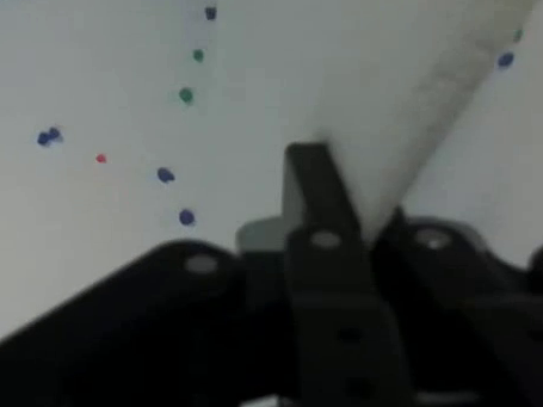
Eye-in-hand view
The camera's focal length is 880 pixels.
Tell me how far into the scene pixel column 505, row 152 sits, measured from the camera. (in m) -> 0.35 m
Find the distance between pixel column 176, row 112 and pixel column 84, row 246. (in m) -> 0.07 m
Given pixel column 501, row 335 and pixel column 176, row 112, return the one closer to the camera. -> pixel column 501, row 335
What's the distance from my viewpoint to pixel column 84, row 246 (m)? -> 0.36 m
At what distance from the camera does pixel column 5, row 198 appear (m)? -> 0.34 m
Pixel column 505, row 152 is how far from pixel column 501, row 335 (m)? -> 0.26 m
Need depth of pixel column 98, row 185 from the camera. (in m) -> 0.34 m
Camera-to-pixel column 96, row 197 range (m)? -> 0.34 m
